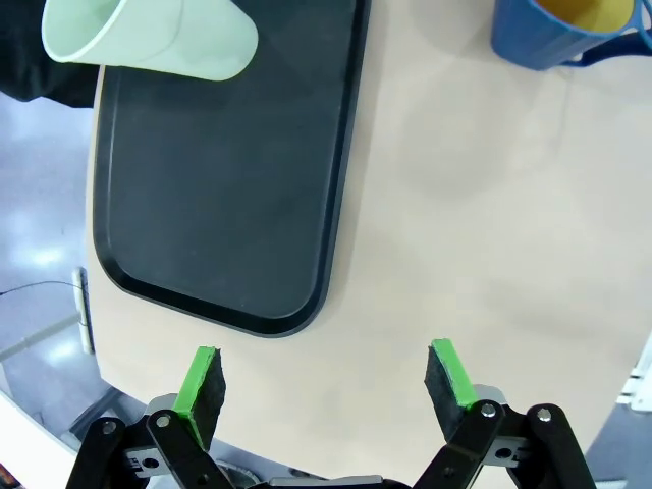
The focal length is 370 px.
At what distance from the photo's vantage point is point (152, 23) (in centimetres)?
15.5

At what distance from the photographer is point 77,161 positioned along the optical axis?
4.767 ft

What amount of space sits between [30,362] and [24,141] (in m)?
1.648

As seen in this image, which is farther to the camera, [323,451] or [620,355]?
[323,451]

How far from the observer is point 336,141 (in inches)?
10.78

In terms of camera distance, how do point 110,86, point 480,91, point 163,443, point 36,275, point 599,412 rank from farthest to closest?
point 36,275, point 110,86, point 599,412, point 480,91, point 163,443

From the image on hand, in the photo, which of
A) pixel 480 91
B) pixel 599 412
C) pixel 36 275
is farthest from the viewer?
pixel 36 275

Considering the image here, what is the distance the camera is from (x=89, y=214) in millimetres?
367

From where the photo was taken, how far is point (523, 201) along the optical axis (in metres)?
0.250

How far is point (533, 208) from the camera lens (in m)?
0.250

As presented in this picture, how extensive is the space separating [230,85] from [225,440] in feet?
1.250

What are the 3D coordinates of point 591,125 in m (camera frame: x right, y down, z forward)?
(0.207, -0.098, 0.221)

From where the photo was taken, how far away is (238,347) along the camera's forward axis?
1.138 feet

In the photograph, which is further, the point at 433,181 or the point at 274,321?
the point at 274,321

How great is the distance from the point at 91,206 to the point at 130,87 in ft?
0.470

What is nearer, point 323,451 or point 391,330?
point 391,330

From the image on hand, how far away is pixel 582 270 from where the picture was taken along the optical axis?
24.8 centimetres

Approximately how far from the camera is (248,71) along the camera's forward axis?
0.279 metres

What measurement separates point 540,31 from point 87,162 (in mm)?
1804

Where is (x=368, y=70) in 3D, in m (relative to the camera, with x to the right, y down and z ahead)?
(0.033, -0.139, 0.259)

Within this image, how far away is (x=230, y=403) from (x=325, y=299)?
18.0 centimetres

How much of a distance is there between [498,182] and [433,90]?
0.085 m

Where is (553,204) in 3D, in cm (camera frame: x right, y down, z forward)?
(17.6, -3.7, 24.4)
